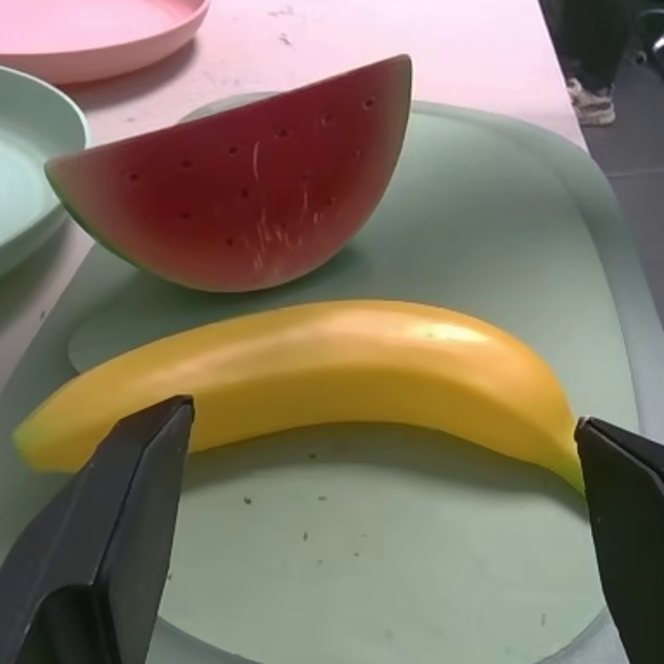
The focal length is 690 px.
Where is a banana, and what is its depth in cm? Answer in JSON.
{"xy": [329, 376], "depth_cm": 19.1}
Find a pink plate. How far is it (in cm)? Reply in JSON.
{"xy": [37, 12], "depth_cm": 42.7}
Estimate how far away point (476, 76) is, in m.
0.402
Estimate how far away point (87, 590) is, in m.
0.078
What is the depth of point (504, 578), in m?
0.176
